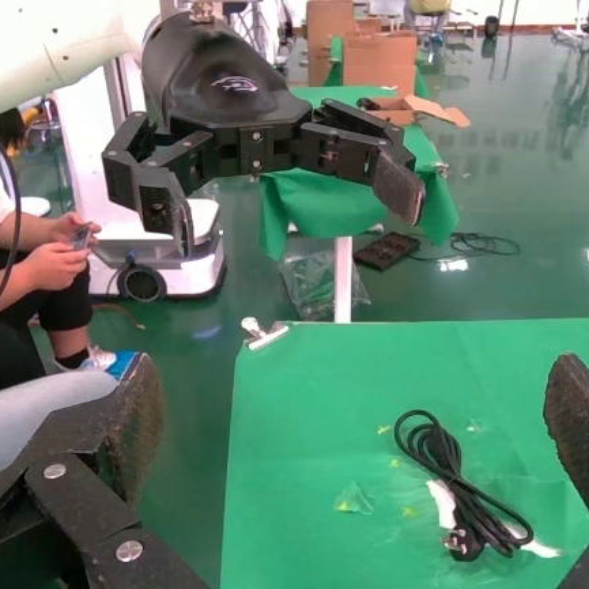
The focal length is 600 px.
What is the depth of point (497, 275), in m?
2.528
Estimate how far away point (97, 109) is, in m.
2.084
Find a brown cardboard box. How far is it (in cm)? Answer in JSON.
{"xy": [378, 53], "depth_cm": 261.1}
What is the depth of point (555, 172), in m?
3.475
